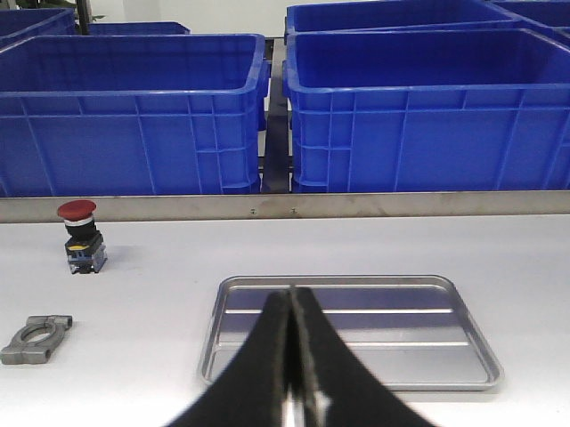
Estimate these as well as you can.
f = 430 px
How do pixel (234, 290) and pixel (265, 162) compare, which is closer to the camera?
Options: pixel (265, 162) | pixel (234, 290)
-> pixel (234, 290)
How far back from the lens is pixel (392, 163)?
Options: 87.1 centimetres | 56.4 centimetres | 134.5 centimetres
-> 56.4 centimetres
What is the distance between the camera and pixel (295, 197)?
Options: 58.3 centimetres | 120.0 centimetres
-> 58.3 centimetres
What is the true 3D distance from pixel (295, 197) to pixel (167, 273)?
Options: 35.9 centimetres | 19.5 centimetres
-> 19.5 centimetres
